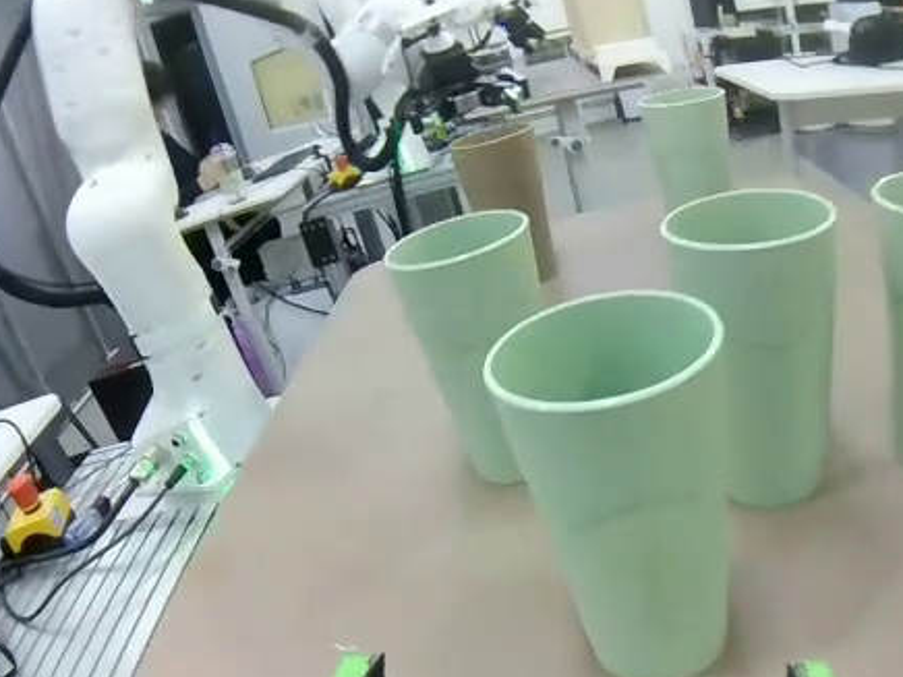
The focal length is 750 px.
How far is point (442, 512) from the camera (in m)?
0.483
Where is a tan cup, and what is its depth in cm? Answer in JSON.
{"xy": [496, 160], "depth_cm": 68.8}
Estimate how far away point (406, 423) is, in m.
0.592
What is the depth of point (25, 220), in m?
3.558
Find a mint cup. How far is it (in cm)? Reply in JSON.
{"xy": [620, 359], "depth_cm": 31.2}
